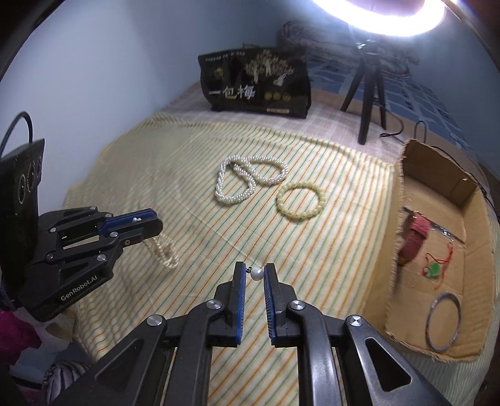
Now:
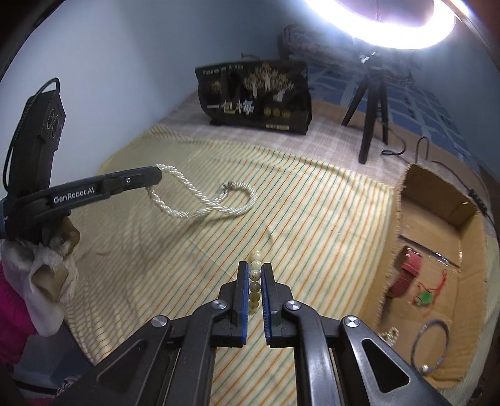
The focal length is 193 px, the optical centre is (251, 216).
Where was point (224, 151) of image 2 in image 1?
[226, 132]
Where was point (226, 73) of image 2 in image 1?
[228, 59]
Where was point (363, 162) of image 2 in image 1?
[362, 143]
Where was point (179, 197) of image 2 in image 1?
[180, 174]
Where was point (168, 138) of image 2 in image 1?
[170, 123]
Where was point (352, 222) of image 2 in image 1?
[354, 194]
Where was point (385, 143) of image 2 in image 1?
[384, 128]
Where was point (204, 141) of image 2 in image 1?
[205, 124]
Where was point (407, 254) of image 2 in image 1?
[414, 216]
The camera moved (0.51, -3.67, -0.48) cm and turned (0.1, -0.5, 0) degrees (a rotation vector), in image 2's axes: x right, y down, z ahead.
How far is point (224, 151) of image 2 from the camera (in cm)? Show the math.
In image 1: (226, 132)
Lens distortion: too large to triangulate
Depth by eye ≈ 33.9 cm
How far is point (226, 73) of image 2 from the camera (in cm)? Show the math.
In image 1: (228, 59)
Lens distortion: too large to triangulate
Depth by eye ≈ 30.0 cm
